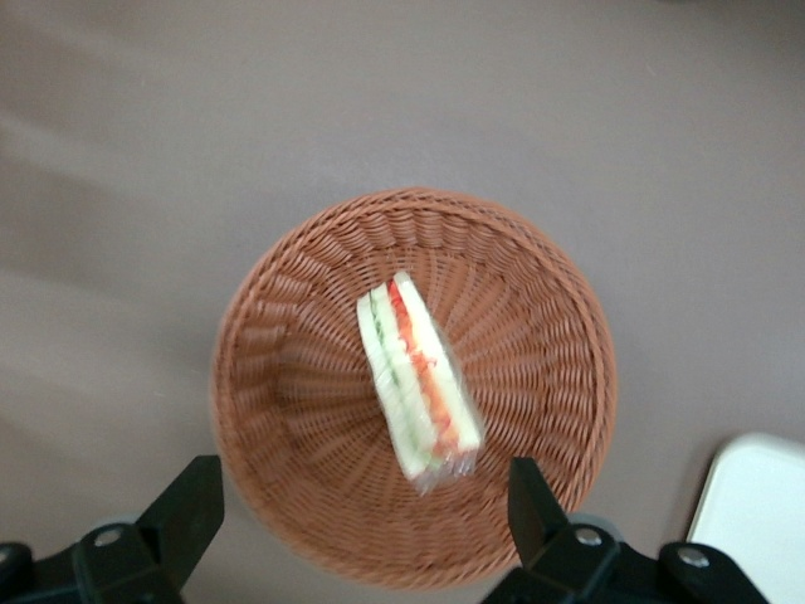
The camera is separated from the sandwich by 311 millimetres.
The direct distance between the sandwich at column 411, row 376 and the basket at column 283, row 415 works out to 139 millimetres.
The depth at the basket is 394 millimetres.
For the sandwich, the width is 53 millimetres.
